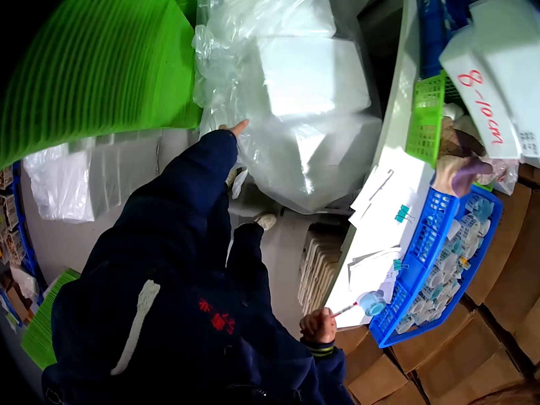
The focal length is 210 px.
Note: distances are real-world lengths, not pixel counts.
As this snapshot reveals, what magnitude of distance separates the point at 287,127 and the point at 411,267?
0.504 metres

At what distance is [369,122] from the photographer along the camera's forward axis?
52.2 centimetres

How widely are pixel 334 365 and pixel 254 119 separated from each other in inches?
25.74

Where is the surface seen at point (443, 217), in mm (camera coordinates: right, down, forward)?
(416, 29, 369)

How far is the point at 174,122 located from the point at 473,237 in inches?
39.81

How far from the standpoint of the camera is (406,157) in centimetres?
39.2

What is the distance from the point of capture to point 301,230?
1252mm

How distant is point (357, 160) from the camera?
0.564m

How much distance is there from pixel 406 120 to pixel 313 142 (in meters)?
0.235

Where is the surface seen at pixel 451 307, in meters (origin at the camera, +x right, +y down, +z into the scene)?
(0.743, 0.430, 0.525)

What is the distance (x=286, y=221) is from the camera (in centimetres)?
120.1

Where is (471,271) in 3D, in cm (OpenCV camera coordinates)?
(76.7, 25.4, 47.5)

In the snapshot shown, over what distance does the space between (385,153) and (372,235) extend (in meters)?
0.195

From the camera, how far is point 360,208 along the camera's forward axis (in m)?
0.414

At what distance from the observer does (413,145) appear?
349 mm

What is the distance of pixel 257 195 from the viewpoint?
114.2cm

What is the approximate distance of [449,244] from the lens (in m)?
0.437
